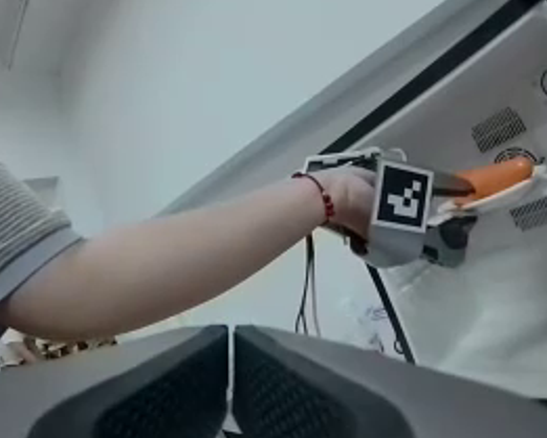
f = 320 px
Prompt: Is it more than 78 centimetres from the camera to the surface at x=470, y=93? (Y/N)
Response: N

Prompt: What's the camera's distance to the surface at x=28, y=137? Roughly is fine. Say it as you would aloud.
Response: two hundred one centimetres

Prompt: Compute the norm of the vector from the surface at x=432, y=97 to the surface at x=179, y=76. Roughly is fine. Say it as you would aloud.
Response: one hundred thirty-four centimetres

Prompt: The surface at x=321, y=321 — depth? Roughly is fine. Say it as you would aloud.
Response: one hundred thirty-six centimetres

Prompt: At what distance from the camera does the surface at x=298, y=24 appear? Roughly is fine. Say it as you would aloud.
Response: ninety-five centimetres

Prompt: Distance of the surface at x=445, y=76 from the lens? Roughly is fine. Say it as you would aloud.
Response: thirty-two centimetres

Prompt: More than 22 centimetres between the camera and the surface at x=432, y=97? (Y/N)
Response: Y

